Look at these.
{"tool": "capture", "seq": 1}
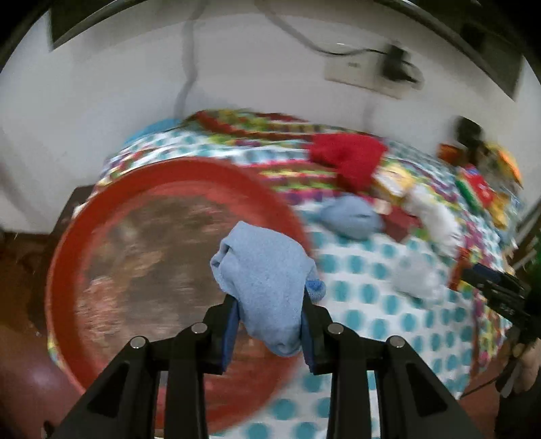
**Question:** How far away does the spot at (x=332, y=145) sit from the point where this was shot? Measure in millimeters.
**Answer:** approximately 313 mm

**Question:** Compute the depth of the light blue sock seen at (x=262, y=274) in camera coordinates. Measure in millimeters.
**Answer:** approximately 105 mm

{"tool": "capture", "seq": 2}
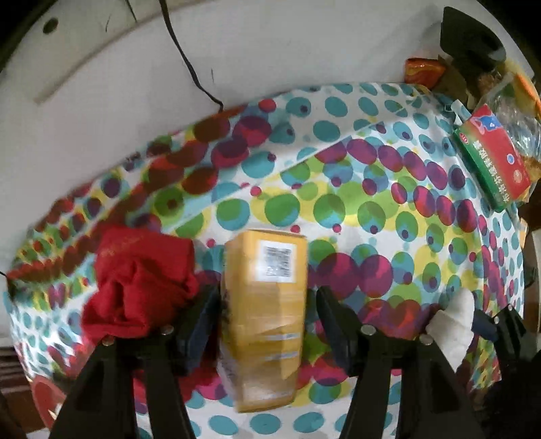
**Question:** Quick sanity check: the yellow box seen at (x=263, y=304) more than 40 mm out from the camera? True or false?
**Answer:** true

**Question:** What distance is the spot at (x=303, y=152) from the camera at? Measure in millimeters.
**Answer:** approximately 153 mm

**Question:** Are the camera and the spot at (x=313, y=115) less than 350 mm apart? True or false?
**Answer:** true

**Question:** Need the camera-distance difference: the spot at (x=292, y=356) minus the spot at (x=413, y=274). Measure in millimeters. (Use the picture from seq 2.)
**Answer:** approximately -34 mm

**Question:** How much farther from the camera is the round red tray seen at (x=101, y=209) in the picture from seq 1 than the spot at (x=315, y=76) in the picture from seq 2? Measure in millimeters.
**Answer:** 75 mm

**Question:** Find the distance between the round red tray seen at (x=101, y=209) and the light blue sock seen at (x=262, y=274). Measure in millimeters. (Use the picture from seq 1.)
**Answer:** approximately 274 mm

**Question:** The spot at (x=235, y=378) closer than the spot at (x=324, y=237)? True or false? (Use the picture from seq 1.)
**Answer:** true

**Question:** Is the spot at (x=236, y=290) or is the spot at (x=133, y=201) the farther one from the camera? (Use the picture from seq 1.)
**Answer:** the spot at (x=133, y=201)

